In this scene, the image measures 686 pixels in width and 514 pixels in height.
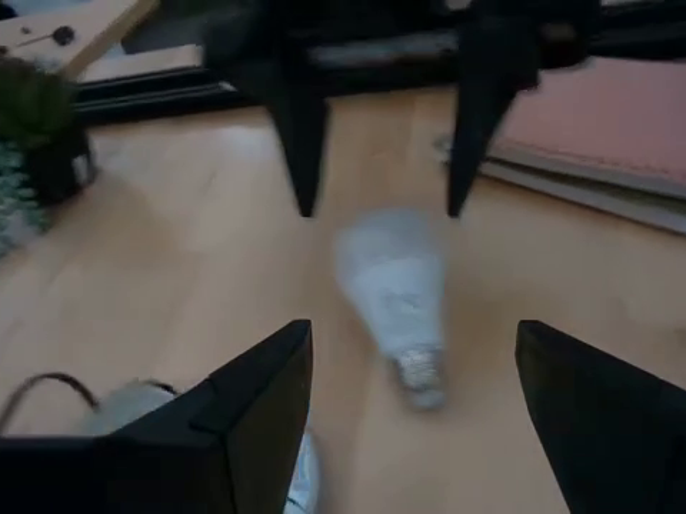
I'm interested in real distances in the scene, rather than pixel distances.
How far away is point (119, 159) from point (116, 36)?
1.407 feet

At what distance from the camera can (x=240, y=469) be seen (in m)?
0.07

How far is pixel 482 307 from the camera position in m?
0.25

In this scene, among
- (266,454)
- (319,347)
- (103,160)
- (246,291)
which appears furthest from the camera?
(103,160)

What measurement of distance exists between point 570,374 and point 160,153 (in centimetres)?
44.4

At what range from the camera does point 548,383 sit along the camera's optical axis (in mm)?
88

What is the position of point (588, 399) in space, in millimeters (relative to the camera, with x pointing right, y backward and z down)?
(41, -74, 24)

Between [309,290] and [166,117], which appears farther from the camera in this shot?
[166,117]

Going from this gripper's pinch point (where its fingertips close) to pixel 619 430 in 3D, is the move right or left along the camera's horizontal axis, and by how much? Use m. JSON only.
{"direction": "right", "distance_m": 0.025}

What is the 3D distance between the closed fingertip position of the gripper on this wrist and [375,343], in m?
0.14

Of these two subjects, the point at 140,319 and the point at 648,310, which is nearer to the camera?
the point at 648,310

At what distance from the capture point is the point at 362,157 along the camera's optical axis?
368mm

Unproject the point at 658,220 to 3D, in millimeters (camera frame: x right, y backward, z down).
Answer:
(177, -248, -21)

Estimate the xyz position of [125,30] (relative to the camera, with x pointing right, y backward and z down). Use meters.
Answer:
(-0.359, -0.785, -0.375)

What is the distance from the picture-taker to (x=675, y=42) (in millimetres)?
342

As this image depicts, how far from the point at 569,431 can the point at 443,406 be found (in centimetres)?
14.2

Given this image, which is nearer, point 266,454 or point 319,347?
point 266,454

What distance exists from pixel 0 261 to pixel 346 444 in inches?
13.39

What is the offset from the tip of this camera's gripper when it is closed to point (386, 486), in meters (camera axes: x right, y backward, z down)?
(0.002, -0.091, 0.080)

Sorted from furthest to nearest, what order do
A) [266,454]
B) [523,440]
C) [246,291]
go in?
[246,291] → [523,440] → [266,454]

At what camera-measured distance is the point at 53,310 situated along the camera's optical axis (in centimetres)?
33.3

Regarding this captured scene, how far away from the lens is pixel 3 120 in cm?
36.4

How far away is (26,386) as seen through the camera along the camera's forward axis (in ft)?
0.96

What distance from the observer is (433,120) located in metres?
0.38

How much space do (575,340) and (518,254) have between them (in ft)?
0.61

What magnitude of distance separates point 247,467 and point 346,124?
0.37m

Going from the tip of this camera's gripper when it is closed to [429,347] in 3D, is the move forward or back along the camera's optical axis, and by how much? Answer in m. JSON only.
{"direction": "forward", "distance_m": 0.106}
